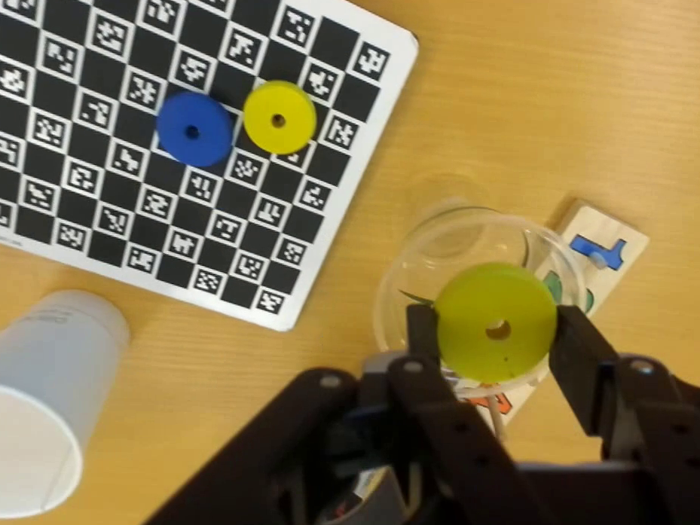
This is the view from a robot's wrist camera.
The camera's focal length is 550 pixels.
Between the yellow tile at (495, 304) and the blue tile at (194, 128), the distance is 20.3 centimetres.
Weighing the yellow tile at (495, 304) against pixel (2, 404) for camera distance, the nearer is the yellow tile at (495, 304).
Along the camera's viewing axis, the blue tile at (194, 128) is 29.8 centimetres out.
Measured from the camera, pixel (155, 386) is 39.5 centimetres away.
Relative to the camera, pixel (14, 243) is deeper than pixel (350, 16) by 7.0 centimetres.
